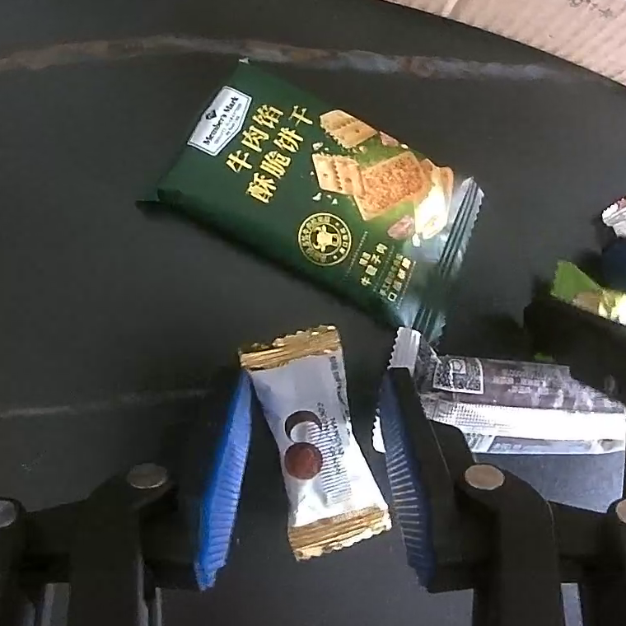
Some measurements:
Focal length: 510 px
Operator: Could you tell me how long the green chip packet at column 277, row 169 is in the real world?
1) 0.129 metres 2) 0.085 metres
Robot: 2
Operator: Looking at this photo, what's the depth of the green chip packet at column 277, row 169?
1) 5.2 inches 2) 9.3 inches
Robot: 1
